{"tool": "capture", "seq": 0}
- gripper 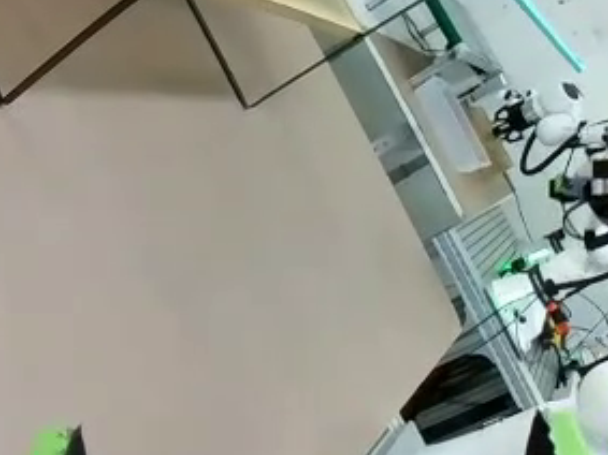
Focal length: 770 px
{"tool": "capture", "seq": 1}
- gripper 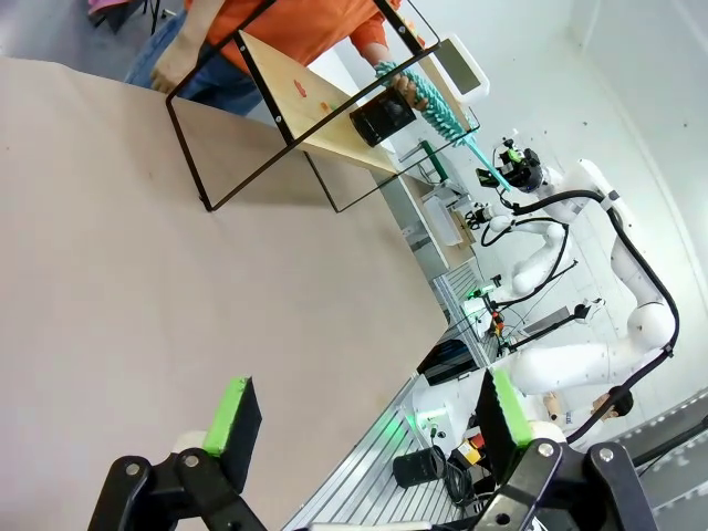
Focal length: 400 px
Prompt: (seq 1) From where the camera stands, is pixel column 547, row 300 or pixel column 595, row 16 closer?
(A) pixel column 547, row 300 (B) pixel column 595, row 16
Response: B

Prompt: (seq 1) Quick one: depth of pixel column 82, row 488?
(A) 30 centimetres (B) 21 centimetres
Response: B

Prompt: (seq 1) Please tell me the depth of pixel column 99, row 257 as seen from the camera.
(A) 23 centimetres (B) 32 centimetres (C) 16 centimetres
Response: B

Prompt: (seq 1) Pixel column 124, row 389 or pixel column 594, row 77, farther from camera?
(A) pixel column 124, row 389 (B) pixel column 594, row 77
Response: B

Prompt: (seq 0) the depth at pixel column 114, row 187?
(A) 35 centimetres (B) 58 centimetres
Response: B

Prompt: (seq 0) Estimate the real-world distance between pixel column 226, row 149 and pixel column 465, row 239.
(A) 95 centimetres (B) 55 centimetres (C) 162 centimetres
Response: C

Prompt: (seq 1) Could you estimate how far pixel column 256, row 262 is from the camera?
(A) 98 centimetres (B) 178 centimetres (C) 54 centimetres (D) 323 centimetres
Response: C

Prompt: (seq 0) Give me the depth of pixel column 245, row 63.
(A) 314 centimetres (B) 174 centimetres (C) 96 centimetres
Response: C

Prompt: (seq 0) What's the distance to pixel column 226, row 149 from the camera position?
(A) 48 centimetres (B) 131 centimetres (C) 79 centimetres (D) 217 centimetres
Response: C

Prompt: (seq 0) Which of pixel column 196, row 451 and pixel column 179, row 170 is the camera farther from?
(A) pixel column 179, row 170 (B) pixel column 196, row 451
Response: A

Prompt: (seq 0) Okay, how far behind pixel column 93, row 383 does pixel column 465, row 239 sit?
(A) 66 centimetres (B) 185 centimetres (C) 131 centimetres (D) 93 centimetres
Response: B

